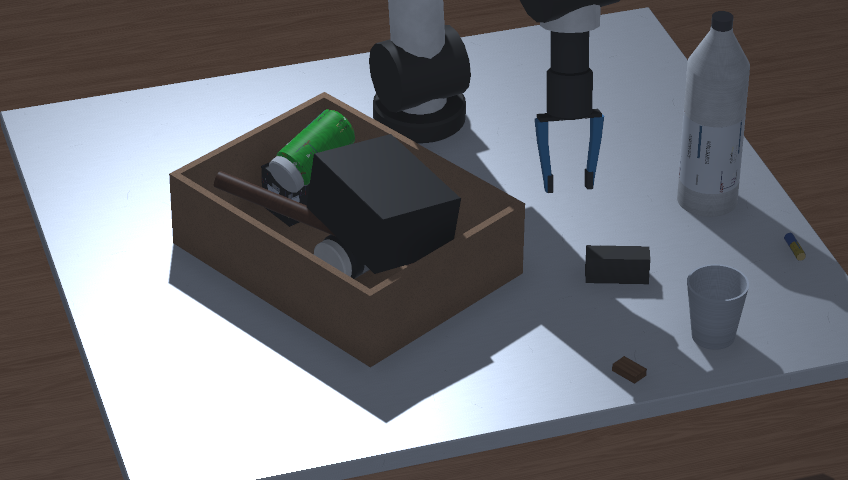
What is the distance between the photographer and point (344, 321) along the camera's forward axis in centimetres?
363.5

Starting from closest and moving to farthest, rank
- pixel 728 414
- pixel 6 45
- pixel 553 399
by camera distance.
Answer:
pixel 553 399
pixel 728 414
pixel 6 45

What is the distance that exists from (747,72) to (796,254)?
267 mm

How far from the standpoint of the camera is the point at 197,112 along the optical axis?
13.575 ft

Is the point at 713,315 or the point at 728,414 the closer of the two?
the point at 713,315

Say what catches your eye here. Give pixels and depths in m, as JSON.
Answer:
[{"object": "bottle", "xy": [713, 122], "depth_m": 3.831}, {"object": "box", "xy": [382, 202], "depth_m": 3.636}]

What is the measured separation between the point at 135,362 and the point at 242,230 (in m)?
0.238

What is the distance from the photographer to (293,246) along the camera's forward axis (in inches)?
143.89

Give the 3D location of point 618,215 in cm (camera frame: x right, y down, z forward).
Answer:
(28.1, -3.5, 392.7)

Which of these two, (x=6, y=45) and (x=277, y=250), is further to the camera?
(x=6, y=45)

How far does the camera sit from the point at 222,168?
12.647 ft

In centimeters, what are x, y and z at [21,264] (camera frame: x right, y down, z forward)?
(-76.1, 4.6, 513.4)

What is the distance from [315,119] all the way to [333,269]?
1.047ft

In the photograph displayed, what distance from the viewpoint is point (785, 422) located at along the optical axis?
477.4 cm

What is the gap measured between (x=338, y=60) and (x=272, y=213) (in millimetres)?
431

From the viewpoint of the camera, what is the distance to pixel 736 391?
362.3 cm

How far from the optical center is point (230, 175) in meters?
3.792

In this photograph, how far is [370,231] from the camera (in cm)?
363.6
